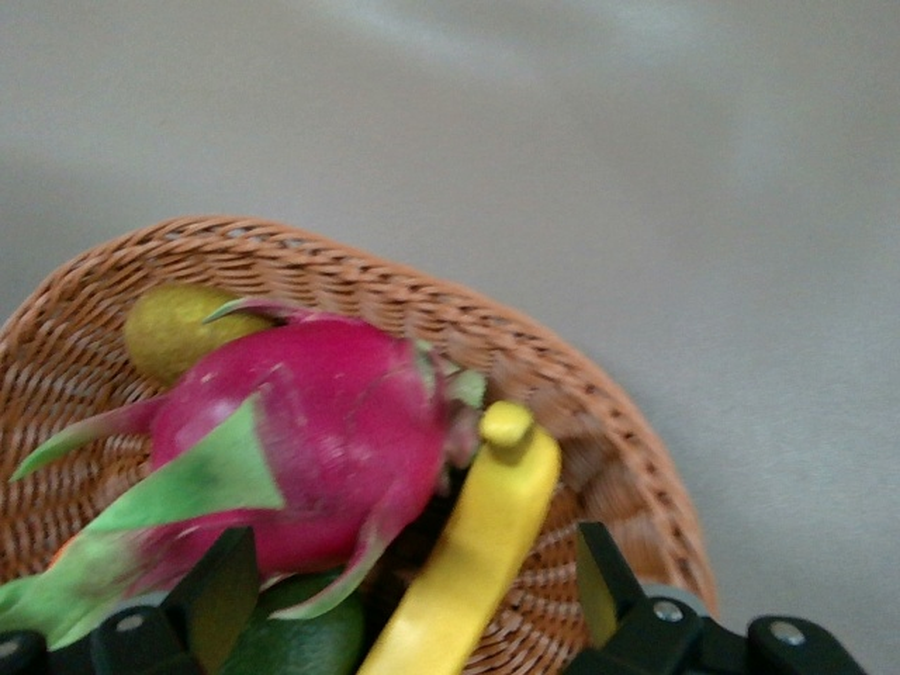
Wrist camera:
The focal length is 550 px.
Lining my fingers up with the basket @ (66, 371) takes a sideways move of 18 cm left.
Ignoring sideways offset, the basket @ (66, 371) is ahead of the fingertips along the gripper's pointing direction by 11 cm.
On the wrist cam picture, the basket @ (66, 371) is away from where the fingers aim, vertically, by 3 cm up.
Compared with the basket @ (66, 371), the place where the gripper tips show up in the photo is lower.
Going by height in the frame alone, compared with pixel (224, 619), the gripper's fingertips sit higher.
